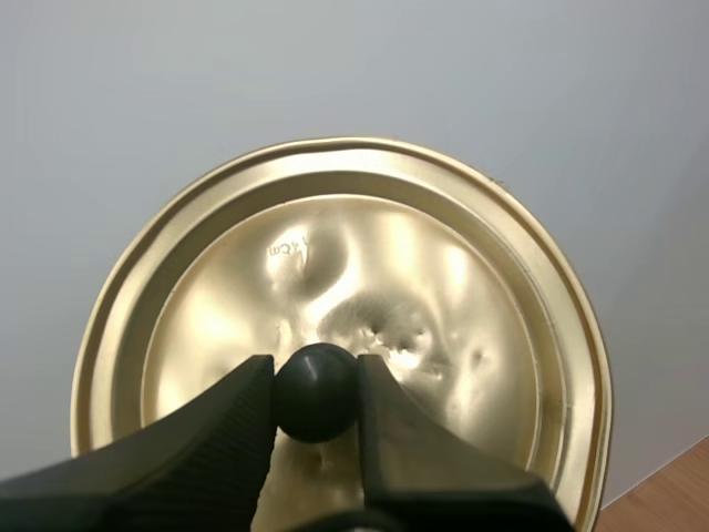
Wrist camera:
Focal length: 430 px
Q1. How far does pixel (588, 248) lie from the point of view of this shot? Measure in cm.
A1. 42.2

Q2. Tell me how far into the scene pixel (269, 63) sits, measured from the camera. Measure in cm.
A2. 37.7

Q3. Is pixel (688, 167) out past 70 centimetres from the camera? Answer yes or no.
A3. no

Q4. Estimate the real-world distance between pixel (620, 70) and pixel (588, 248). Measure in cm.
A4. 16.7

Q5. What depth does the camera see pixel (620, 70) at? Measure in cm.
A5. 39.2

